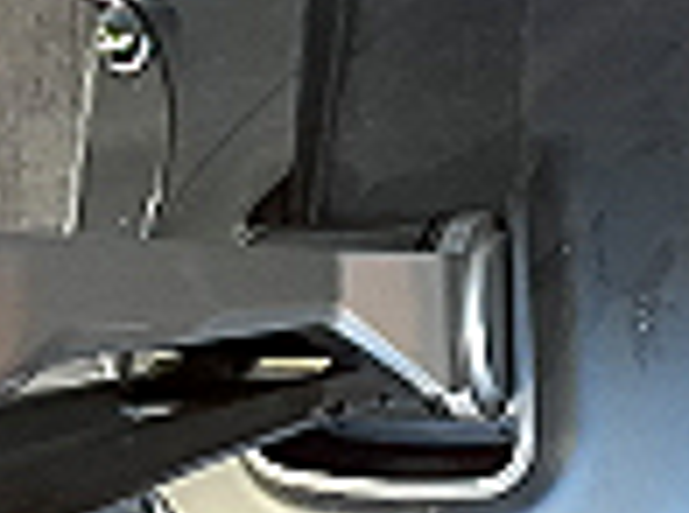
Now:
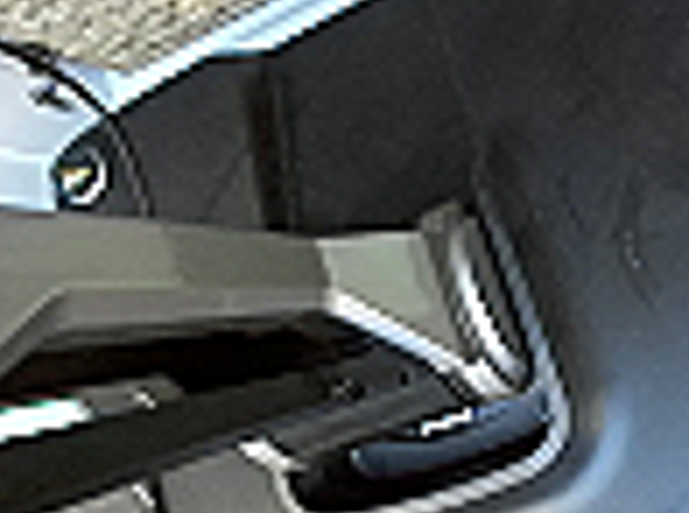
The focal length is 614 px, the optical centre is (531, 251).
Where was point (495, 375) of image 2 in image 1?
[473, 403]
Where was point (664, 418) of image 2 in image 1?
[623, 482]
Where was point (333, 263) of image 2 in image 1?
[349, 279]
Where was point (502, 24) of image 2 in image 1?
[590, 32]
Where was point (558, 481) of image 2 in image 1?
[505, 505]
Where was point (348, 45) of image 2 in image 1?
out of view
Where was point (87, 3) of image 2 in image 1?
out of view
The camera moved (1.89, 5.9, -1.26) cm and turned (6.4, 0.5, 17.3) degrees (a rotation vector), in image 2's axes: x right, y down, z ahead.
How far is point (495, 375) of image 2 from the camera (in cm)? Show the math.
Match in image 1: (473, 403)
Lens distortion: small
Without the rotation = (473, 403) rotated by (-6.4, -0.5, -17.3) degrees = (526, 489)
Disparity in y = 489 − 375 = 114 px
Pixels from centre = 489 − 251 = 238 px
Depth = (focal length × move down − pixels from centre × move ahead) / disparity = (614 × 5.9 − 238 × (-1.26)) / 114 = (3622.6 − (-299.88)) / 114 = 3922.48 / 114 = 34.4 cm
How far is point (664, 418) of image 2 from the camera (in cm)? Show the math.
Match in image 1: (623, 482)
Lens distortion: small
Without the rotation = (623, 482) rotated by (-6.4, -0.5, -17.3) degrees = (700, 523)
Disparity in y = 523 − 418 = 105 px
Pixels from centre = 523 − 251 = 272 px
Depth = (focal length × move down − pixels from centre × move ahead) / disparity = (614 × 5.9 − 272 × (-1.26)) / 105 = (3622.6 − (-342.72)) / 105 = 3965.32 / 105 = 37.8 cm
